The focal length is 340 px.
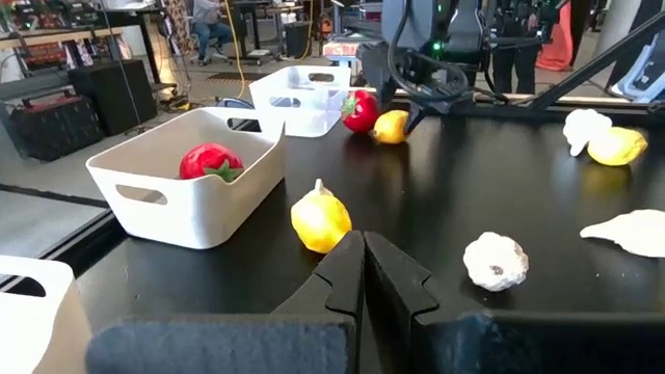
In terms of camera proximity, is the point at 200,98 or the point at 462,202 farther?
the point at 200,98

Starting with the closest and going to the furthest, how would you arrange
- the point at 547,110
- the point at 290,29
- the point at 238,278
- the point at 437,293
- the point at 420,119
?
the point at 437,293 → the point at 238,278 → the point at 420,119 → the point at 547,110 → the point at 290,29

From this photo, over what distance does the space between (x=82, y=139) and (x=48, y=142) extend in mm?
245

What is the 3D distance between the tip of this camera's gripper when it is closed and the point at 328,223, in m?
0.188

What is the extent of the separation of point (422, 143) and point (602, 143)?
0.778 feet

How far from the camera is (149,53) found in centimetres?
351.1

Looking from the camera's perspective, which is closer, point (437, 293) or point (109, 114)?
point (437, 293)

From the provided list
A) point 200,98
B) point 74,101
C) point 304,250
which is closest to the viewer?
point 304,250

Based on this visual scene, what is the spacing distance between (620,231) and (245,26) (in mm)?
4975

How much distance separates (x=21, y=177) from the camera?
2.377 metres

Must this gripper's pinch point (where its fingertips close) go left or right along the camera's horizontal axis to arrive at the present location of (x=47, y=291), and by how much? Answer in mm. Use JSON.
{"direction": "left", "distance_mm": 180}

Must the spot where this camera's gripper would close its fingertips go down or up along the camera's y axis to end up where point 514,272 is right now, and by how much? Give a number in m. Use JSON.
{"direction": "down", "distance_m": 0.043}

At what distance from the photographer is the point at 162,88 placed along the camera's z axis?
11.489 feet

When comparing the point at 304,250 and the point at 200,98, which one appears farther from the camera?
the point at 200,98

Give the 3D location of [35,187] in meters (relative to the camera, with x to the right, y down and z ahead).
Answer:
(-2.002, -0.019, 2.232)

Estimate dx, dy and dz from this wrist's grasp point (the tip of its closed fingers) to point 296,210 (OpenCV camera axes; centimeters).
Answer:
(-4.5, 0.0, 20.4)

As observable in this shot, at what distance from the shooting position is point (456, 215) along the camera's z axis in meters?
0.364

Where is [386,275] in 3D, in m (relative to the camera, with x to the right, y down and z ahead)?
(0.011, 0.019, 0.075)

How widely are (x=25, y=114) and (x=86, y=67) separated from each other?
633 mm

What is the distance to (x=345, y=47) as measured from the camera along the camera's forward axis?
1590mm

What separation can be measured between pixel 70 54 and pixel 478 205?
3911 mm

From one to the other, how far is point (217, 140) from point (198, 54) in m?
4.463

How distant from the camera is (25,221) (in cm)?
187.7

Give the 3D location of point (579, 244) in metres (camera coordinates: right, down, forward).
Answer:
(0.232, 0.052, 0.316)

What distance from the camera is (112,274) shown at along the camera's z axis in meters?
0.300

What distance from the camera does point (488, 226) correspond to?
34.4 cm

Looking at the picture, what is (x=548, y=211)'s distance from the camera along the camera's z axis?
0.365 meters
